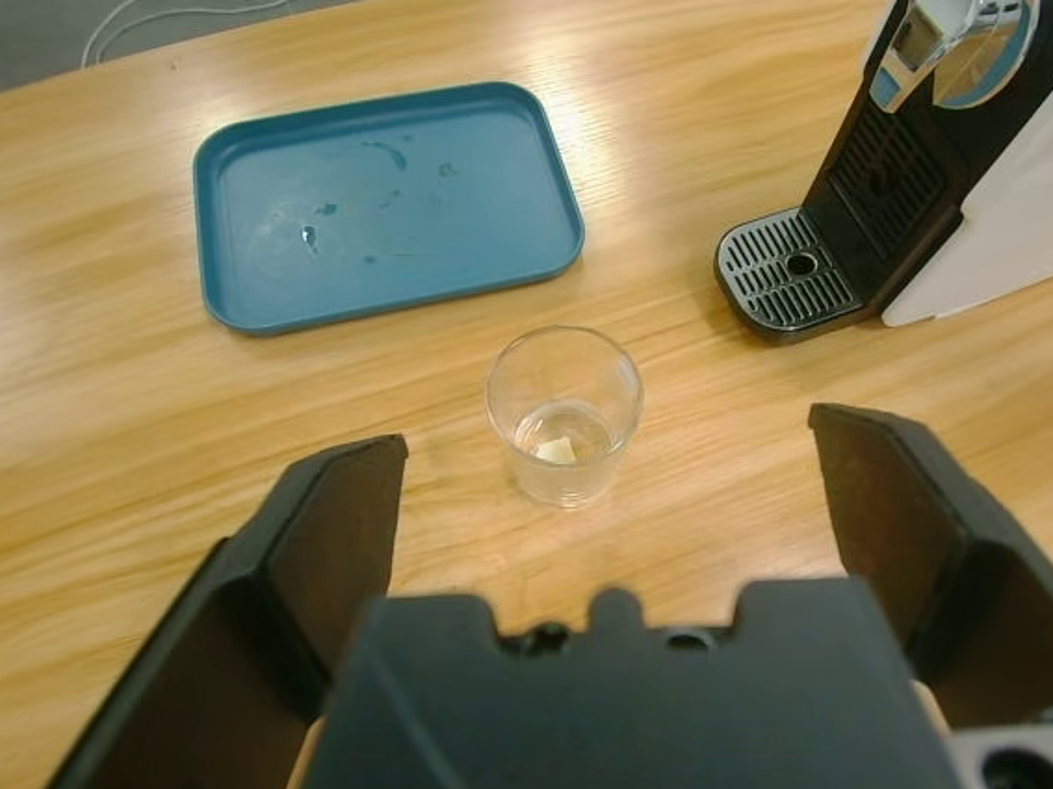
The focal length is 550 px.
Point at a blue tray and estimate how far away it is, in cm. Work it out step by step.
Location: (392, 203)
Edge pixels: (197, 239), (564, 168)
Size in the image = sqrt((564 - 197)^2 + (239 - 168)^2) = 374 px
Physical size: about 24.3 cm
Depth = focal length * physical size / size in the image = 550 * 24.3 / 374 = 35.7 cm
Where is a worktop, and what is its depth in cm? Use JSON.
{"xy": [143, 424], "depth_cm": 31.7}
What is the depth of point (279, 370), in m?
0.33
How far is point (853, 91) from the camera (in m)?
0.44
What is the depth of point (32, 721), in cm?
26.7
